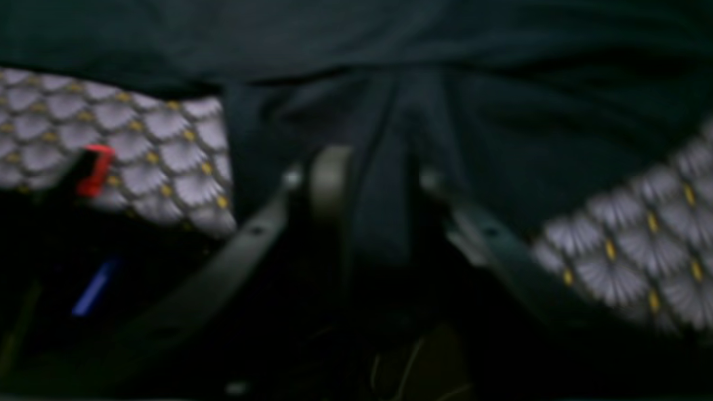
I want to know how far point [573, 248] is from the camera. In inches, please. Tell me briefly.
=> Point [573, 248] is at a depth of 7.3 in.
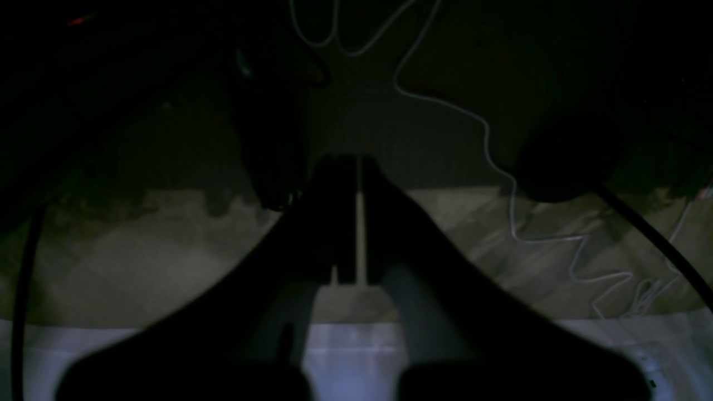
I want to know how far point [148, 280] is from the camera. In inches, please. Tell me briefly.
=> Point [148, 280] is at a depth of 32.0 in.
